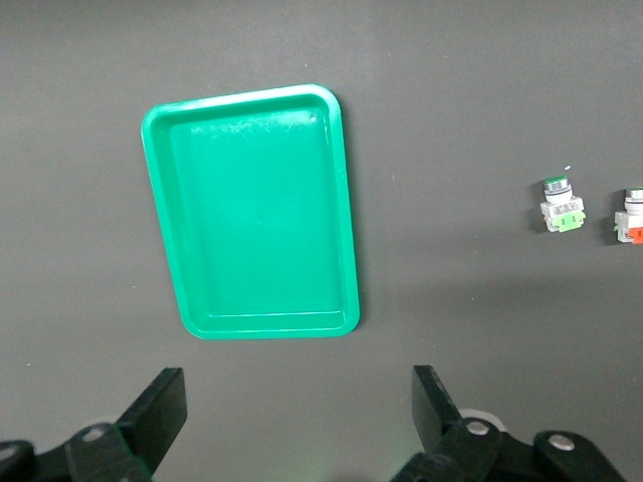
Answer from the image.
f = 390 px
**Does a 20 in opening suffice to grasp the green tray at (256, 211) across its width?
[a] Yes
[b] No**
a

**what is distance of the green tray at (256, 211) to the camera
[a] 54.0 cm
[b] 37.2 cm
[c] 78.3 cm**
a

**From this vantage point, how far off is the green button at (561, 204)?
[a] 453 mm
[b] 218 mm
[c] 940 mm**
a

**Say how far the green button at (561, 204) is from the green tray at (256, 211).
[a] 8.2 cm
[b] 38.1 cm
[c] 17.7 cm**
b

